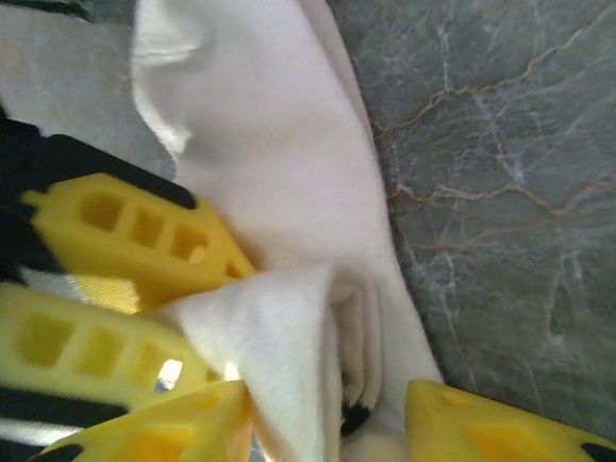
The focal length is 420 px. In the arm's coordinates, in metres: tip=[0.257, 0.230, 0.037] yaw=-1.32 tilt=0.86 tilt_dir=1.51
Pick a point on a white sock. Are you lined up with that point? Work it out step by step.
White sock: at (292, 343)
Spot straight below the gripper: (329, 399)
Offset right in the image: about 0.000 m
Offset up in the image: about 0.016 m
Image right, in the arm's axes = (cos(yaw), sin(yaw)) = (cos(-1.32), sin(-1.32)) = (0.248, -0.969)
Image up, in the arm's axes = (-sin(yaw), cos(yaw)) = (0.969, 0.248)
Move = offset right * image right + offset up * image up = 0.000 * (0.248, -0.969) + 0.016 * (0.969, 0.248) = (0.016, 0.004) m
Target = tip + move = (0.257, 0.230) + (0.016, 0.004) = (0.273, 0.234) m
Length of the move = sqrt(0.016^2 + 0.004^2) = 0.016 m
Lined up (within 0.02 m)? 0.016 < 0.02, so yes
